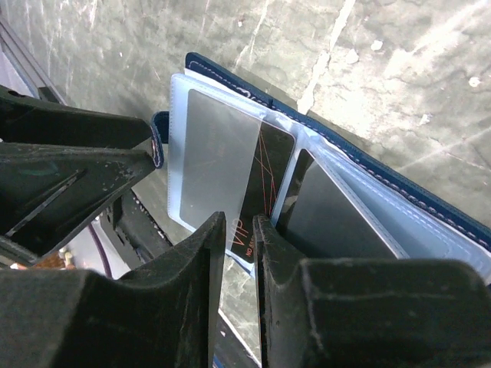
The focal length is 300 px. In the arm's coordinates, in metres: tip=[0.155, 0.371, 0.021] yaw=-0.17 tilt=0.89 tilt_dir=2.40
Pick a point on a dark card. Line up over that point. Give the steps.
Dark card: pixel (268, 175)
Where the gripper would land: (248, 214)
Error right in the image: about 0.012 m
Error up in the image: about 0.024 m
Image right, in the arm's axes = (cos(yaw), sin(yaw)) = (cos(-0.17), sin(-0.17)) = (0.986, -0.169)
Image up, in the arm's axes = (-sin(yaw), cos(yaw)) = (0.169, 0.986)
Move = error right * image right + error up * image up = 0.012 * (0.986, -0.169) + 0.024 * (0.169, 0.986) = (0.016, 0.022) m
Target = tip + move = (0.155, 0.371) + (0.016, 0.022) = (0.171, 0.393) m
Length of the move = sqrt(0.016^2 + 0.022^2) = 0.027 m
Lined up to begin with (within 0.02 m)? 0.027 >= 0.02, so no
